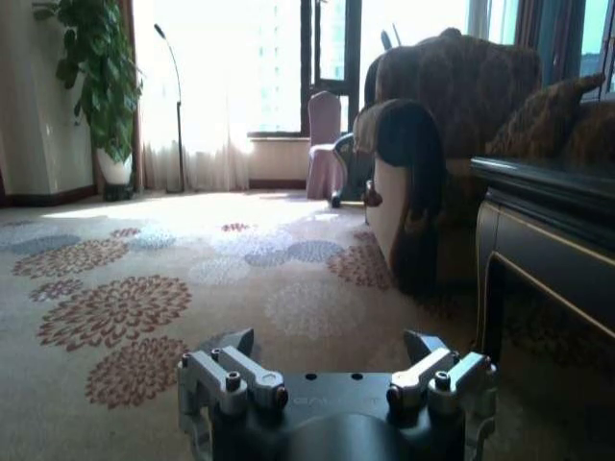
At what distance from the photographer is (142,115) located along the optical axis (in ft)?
12.108

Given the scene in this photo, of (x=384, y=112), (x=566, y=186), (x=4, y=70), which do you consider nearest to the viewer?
(x=566, y=186)

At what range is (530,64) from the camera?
1.855m

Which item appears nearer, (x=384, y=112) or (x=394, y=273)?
(x=384, y=112)

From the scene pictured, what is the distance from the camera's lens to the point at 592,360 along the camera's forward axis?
3.481 ft

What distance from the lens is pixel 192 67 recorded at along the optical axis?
3.679 meters

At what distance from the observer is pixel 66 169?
10.509 ft

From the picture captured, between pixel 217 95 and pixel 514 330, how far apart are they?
351.8 centimetres

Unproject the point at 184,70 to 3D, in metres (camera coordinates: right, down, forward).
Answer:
(-1.510, -1.477, 3.682)

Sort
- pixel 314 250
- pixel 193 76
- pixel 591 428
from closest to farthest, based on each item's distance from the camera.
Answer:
pixel 591 428
pixel 314 250
pixel 193 76

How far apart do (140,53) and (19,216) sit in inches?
71.44

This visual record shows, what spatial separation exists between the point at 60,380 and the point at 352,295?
1.110m

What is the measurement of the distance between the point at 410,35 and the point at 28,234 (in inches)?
157.70

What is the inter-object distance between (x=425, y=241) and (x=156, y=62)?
3.600 meters

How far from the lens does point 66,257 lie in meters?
1.863

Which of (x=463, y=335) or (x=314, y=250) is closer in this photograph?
(x=463, y=335)

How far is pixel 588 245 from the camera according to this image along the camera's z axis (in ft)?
1.979

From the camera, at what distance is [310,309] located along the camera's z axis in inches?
53.34

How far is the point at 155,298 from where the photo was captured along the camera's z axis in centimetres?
143.8

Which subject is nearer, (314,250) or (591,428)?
(591,428)

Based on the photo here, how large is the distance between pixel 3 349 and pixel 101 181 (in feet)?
9.676

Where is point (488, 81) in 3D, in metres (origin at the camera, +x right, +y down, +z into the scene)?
(1.055, -0.694, 1.849)

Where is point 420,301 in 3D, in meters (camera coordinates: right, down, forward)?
(0.500, 0.222, 1.431)
